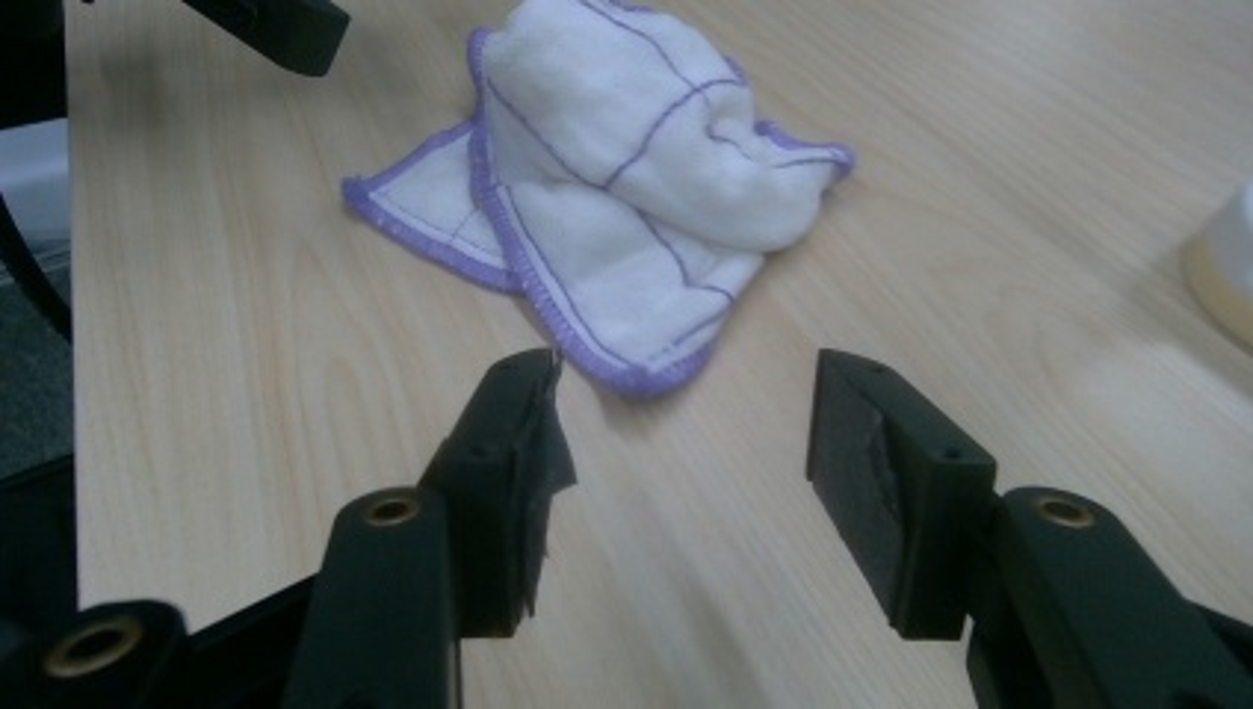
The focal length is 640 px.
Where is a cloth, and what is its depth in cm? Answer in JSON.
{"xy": [619, 193], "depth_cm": 18.5}
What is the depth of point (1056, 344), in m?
0.186
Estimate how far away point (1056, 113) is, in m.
0.252
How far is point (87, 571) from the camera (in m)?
0.144
